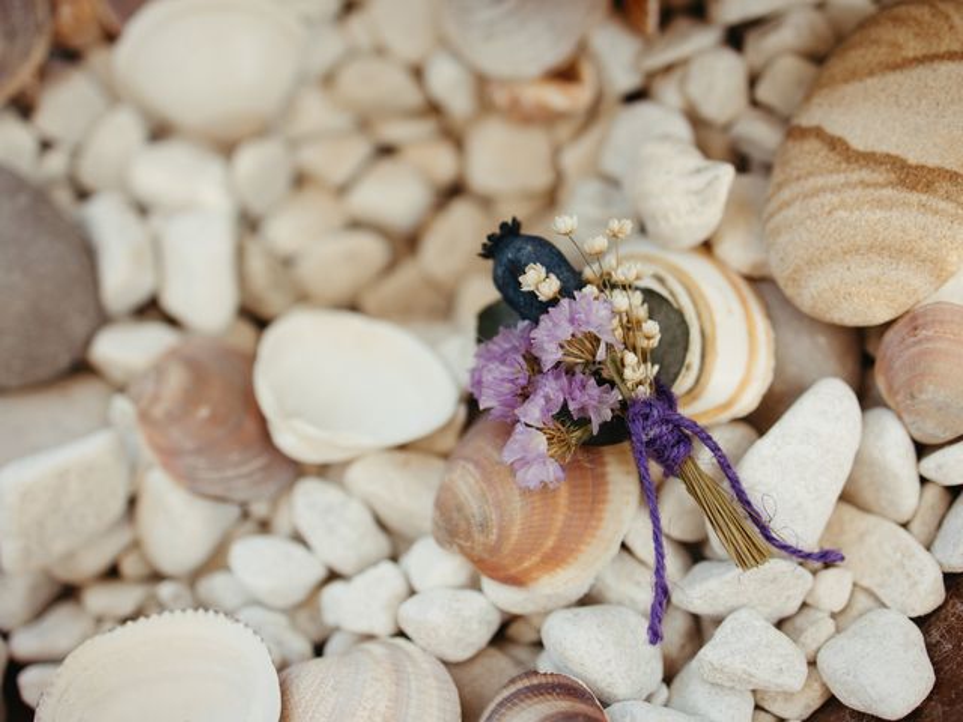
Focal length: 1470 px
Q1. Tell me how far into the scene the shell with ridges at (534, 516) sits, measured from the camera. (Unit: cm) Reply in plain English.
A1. The estimated depth of the shell with ridges at (534, 516) from the camera is 30.8 cm.

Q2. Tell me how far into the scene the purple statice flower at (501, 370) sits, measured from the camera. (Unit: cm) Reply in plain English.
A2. The estimated depth of the purple statice flower at (501, 370) from the camera is 29.9 cm.

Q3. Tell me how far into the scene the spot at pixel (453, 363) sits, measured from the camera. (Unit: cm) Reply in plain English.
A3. The estimated depth of the spot at pixel (453, 363) from the camera is 36.2 cm.

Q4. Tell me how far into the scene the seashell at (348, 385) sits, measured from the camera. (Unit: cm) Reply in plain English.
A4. The estimated depth of the seashell at (348, 385) from the camera is 36.7 cm.

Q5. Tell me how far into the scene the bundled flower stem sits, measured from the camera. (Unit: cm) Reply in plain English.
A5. The estimated depth of the bundled flower stem from the camera is 29.6 cm.

